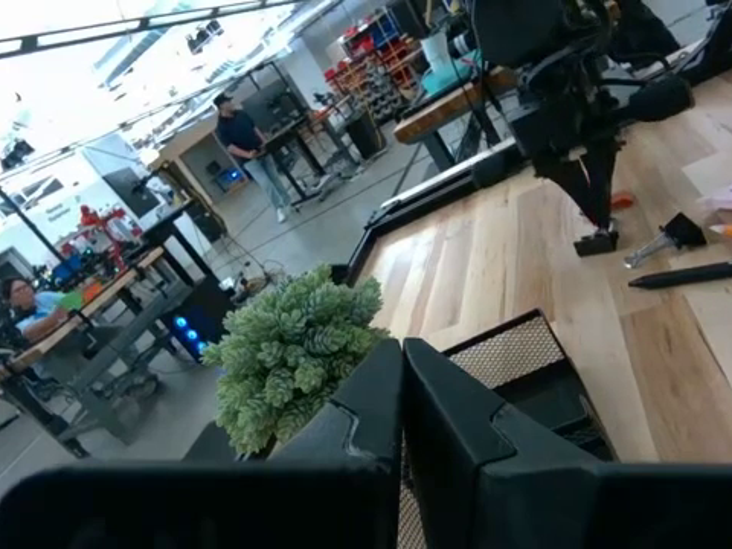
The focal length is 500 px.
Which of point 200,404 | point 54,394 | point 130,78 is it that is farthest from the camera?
point 130,78

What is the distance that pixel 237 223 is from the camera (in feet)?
17.506

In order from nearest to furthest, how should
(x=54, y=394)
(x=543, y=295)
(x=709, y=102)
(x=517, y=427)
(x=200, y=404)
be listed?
(x=517, y=427), (x=543, y=295), (x=709, y=102), (x=200, y=404), (x=54, y=394)

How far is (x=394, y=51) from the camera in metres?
4.800

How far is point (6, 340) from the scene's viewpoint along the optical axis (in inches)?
120.95

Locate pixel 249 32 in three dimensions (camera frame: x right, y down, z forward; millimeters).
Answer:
(-1194, -2471, 5042)

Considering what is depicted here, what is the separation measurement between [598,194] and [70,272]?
3.836m

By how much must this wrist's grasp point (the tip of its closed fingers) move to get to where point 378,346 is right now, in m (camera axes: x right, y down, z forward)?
(-0.007, -0.005, -0.010)

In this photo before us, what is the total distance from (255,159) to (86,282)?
2269 mm

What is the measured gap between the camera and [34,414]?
3266mm

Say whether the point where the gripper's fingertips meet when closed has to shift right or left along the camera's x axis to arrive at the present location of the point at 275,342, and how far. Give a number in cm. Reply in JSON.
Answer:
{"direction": "left", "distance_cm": 7.3}

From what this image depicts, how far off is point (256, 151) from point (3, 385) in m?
3.036

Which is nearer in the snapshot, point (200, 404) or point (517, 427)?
point (517, 427)

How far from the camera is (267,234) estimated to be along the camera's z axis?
5.189m

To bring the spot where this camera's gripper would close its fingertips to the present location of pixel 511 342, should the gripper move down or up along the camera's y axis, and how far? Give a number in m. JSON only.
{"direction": "down", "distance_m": 0.026}

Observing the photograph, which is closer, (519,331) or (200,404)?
(519,331)

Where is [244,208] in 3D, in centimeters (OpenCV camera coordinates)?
(-133.1, -72.7, 542.5)

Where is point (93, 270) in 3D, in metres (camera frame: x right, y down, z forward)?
(-1.930, -0.026, 3.477)

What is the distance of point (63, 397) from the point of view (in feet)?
11.142

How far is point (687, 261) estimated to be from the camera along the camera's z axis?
354 millimetres

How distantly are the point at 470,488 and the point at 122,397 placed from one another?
408.2 cm

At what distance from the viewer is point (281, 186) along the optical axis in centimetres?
534.1

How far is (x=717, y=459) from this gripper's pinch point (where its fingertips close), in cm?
21.0

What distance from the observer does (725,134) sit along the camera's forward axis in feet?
1.538

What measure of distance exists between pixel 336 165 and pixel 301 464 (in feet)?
18.486

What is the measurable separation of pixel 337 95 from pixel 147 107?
1936 millimetres

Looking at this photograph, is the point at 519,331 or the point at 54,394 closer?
the point at 519,331
